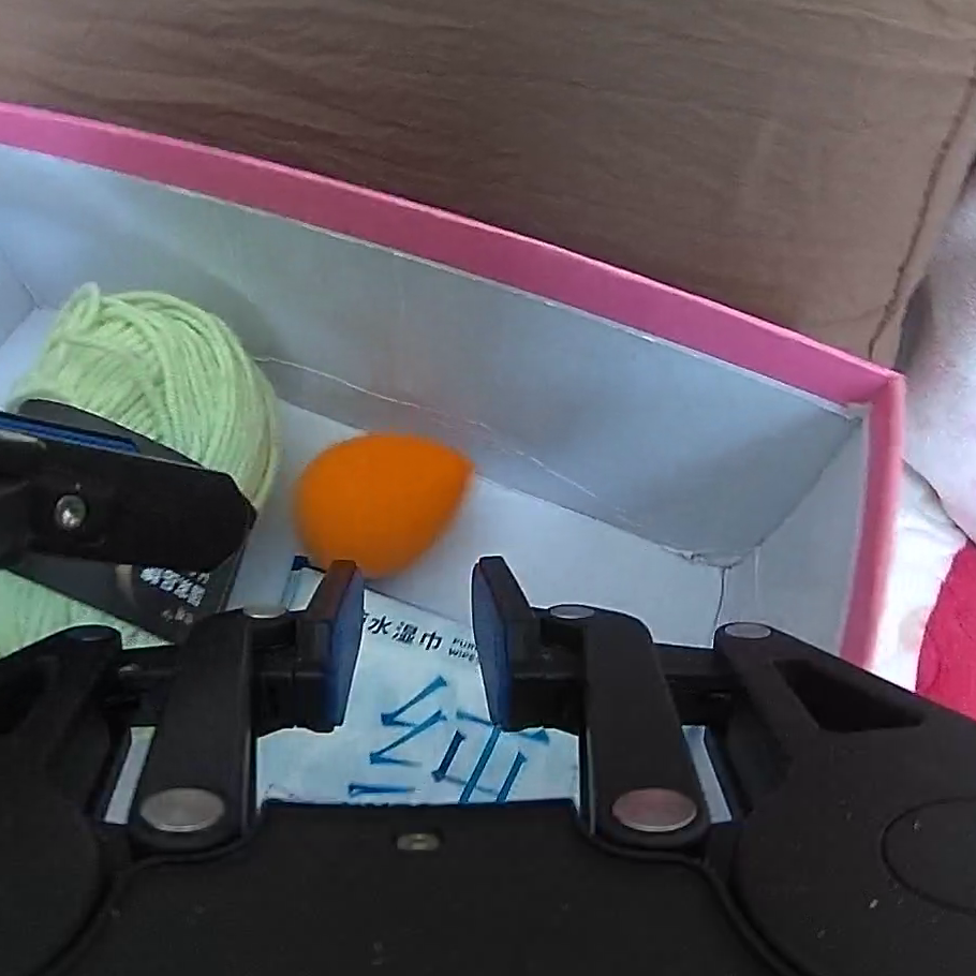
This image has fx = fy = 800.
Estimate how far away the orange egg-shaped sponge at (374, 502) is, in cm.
22.0
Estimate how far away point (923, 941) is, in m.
0.035
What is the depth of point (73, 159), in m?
0.201
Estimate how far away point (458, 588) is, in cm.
22.5
